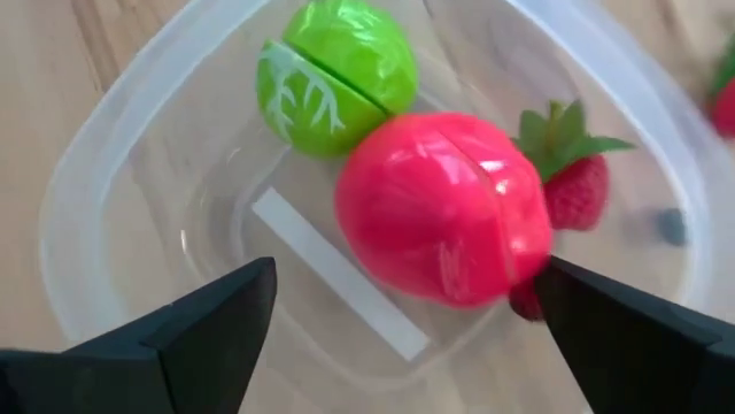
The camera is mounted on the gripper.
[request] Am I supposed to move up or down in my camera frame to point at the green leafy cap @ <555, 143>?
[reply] up
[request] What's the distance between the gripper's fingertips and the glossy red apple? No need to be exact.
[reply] 33 mm
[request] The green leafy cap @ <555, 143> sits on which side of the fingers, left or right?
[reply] right
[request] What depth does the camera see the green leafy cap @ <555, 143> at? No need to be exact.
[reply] 128 mm
